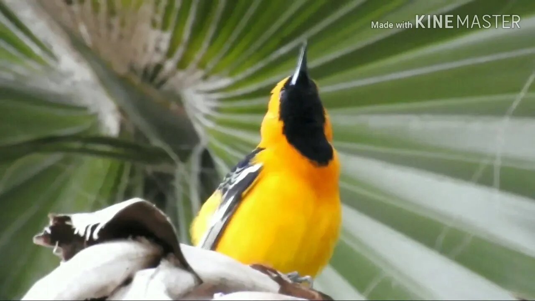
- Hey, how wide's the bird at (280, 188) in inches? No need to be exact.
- around 2 inches
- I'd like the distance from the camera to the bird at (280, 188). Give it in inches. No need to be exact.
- around 13 inches
